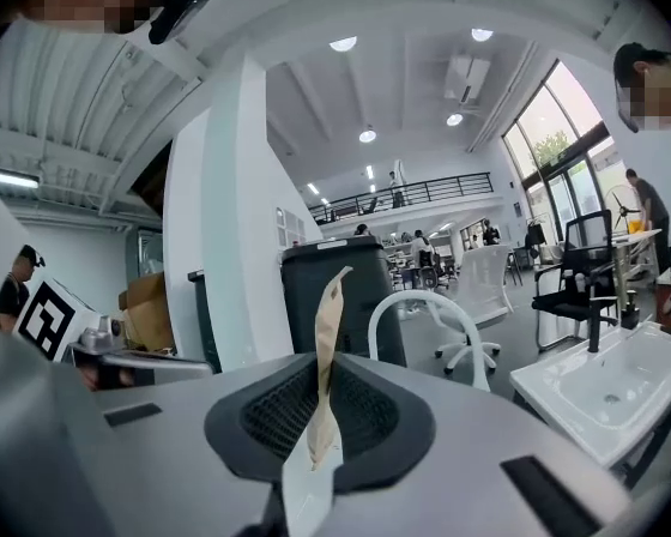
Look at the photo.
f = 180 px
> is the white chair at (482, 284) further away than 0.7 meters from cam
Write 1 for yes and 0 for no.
1
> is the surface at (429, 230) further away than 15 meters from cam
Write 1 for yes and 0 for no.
0
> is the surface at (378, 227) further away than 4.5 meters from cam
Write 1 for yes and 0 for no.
1
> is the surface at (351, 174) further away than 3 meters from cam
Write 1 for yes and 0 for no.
1
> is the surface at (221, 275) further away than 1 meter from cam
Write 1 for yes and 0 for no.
0
